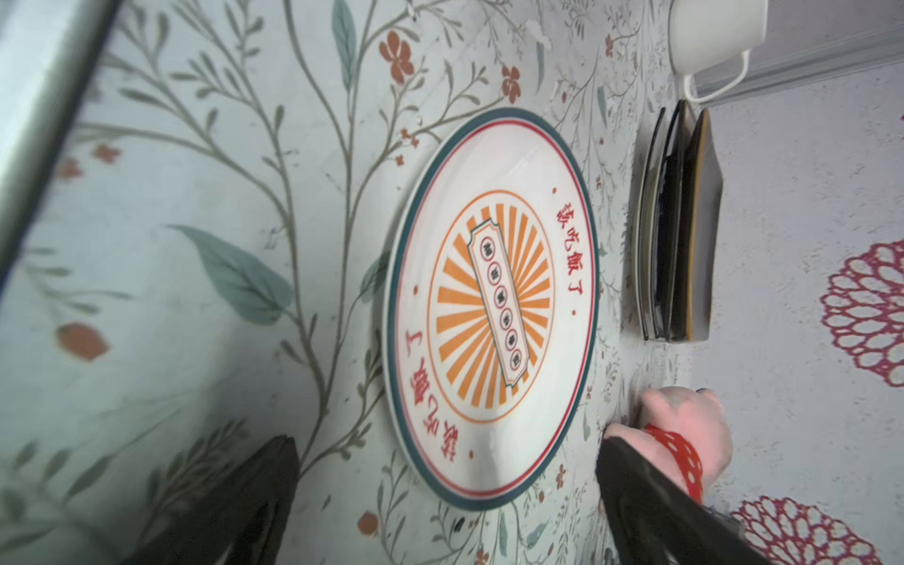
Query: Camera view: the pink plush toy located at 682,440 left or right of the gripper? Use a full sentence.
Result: Relative to my fingers, the pink plush toy located at 682,440 is on my right.
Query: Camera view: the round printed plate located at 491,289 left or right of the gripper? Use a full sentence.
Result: Relative to my fingers, the round printed plate located at 491,289 is on my right.
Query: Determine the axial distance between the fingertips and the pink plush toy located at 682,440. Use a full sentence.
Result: The approach-axis offset between the TCP and the pink plush toy located at 682,440 is 14.4 cm.
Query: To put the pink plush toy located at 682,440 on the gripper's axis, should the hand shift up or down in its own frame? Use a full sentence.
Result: For pointing at the pink plush toy located at 682,440, the required vertical shift in the gripper's frame is down.
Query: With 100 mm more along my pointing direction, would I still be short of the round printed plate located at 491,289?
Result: No.
